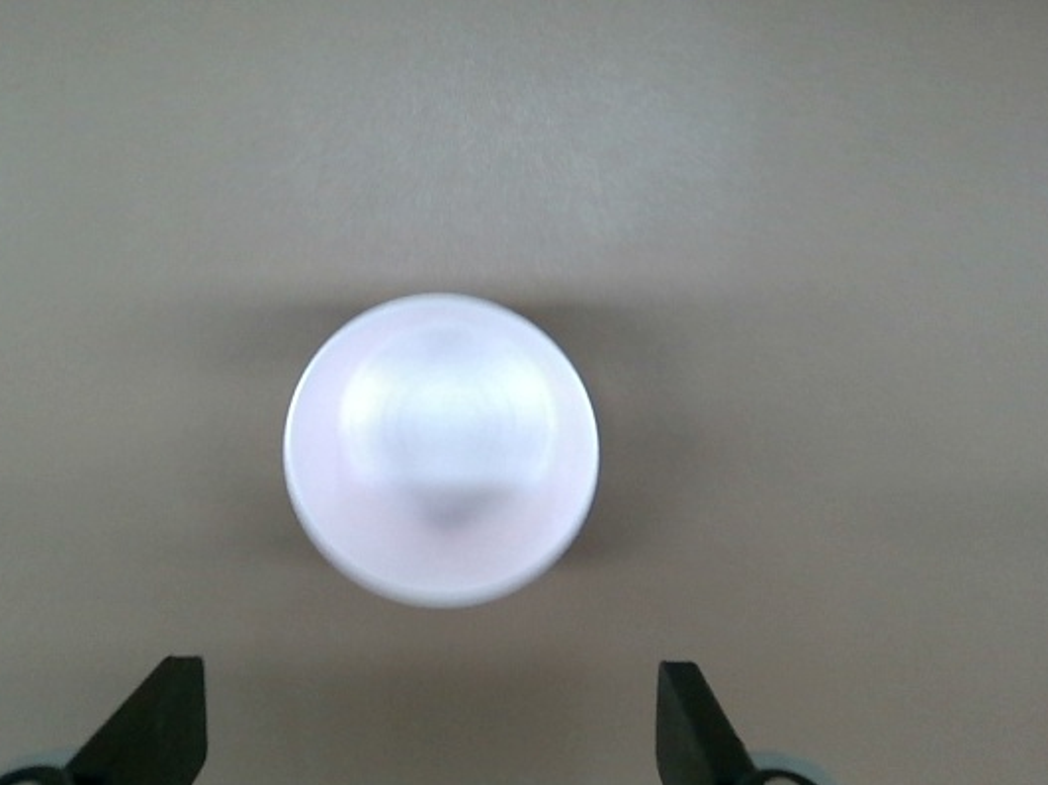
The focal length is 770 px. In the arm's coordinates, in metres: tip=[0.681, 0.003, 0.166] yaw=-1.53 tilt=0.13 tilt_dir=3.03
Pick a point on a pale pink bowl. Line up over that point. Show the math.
Pale pink bowl: pixel (439, 447)
Going straight down, the gripper lands at: (466, 444)
Gap right in the image ≈ -0.012 m
Gap up in the image ≈ -0.002 m
Image right, in the arm's axes = (cos(yaw), sin(yaw)) = (cos(-1.53), sin(-1.53)) = (0.041, -0.999)
Image up, in the arm's axes = (-sin(yaw), cos(yaw)) = (0.999, 0.041)
Move = gap right * image right + gap up * image up = -0.012 * (0.041, -0.999) + (-0.002) * (0.999, 0.041) = (-0.002, 0.012) m
New position = tip + move = (0.681, 0.003) + (-0.002, 0.012) = (0.679, 0.015) m
Distance to move = sqrt((-0.002)^2 + 0.012^2) = 0.012 m
Lined up before the move (within 0.02 m)? 0.012 < 0.02, so yes
